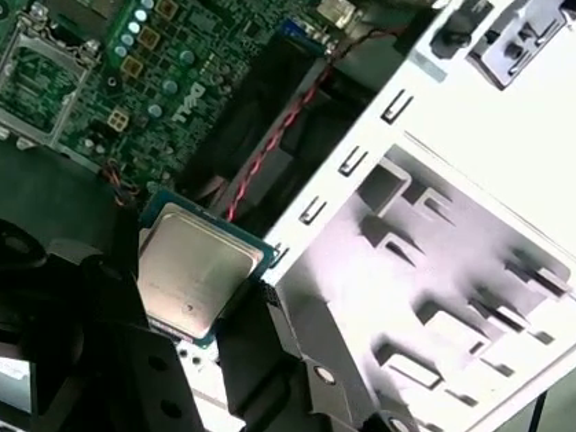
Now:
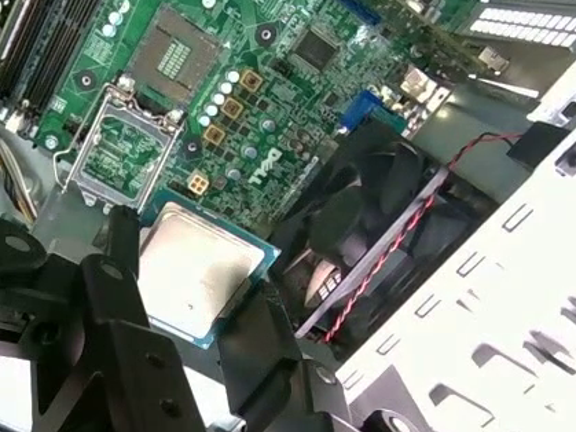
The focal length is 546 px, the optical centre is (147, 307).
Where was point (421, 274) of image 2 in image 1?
[305, 177]
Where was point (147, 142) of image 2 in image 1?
[65, 76]
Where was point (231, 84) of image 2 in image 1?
[145, 11]
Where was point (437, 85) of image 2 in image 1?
[355, 8]
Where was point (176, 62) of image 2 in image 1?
out of view
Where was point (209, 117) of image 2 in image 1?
[126, 48]
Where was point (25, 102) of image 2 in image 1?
out of view
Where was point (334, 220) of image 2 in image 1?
[234, 137]
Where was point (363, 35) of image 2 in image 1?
out of view
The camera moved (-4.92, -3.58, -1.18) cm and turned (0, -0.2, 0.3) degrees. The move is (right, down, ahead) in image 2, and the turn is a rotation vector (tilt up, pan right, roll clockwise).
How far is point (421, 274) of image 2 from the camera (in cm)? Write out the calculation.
In image 1: (305, 177)
Lens distortion: small
Without the rotation = (305, 177) rotated by (0, 0.2, -0.3) degrees = (306, 176)
Shift in x = 306 - 421 = -115 px
Pixels from centre = 306 - 147 = 159 px
Depth = (focal length * move right - pixels from centre * move ahead) / shift = (546 * (-4.92) - 159 * (-1.18)) / (-115) = (-2686.32 - (-187.62)) / (-115) = -2498.7 / (-115) = 21.7 cm
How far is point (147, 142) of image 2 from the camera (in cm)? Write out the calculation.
In image 1: (65, 76)
Lens distortion: small
Without the rotation = (65, 76) rotated by (0, 0.2, -0.3) degrees = (66, 77)
Shift in x = 66 - 147 = -81 px
Pixels from centre = 66 - 147 = -81 px
Depth = (focal length * move right - pixels from centre * move ahead) / shift = (546 * (-4.92) - (-81) * (-1.18)) / (-81) = (-2686.32 - 95.58) / (-81) = -2781.9 / (-81) = 34.3 cm
